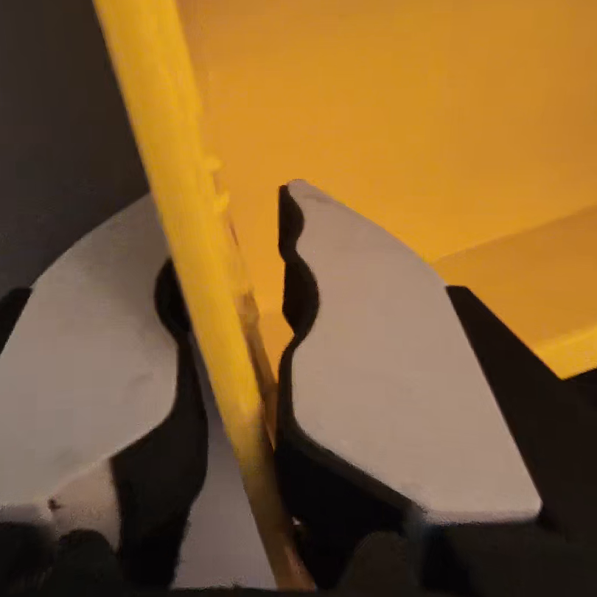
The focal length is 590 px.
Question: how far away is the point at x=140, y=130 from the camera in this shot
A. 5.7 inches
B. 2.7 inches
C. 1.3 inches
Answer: B

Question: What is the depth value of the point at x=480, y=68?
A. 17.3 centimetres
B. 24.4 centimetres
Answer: A

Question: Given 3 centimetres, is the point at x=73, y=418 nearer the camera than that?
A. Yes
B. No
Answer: B

